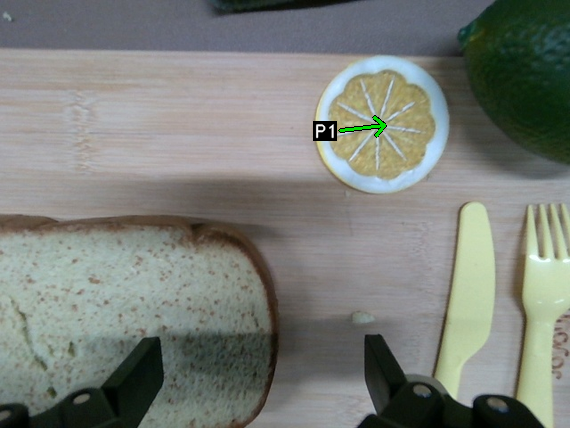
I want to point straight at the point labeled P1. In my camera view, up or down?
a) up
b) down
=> a
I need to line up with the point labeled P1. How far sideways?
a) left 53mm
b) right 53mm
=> b
